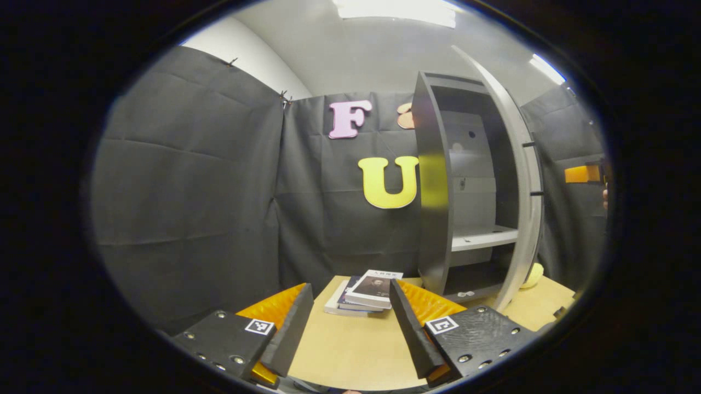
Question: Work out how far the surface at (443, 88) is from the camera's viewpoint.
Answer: 454 mm

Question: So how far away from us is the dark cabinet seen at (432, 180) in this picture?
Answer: 545 mm

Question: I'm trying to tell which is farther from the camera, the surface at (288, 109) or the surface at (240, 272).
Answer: the surface at (288, 109)

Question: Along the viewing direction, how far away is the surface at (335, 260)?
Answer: 1004 mm

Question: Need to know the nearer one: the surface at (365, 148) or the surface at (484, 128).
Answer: the surface at (484, 128)

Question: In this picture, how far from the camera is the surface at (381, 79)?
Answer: 2043 mm

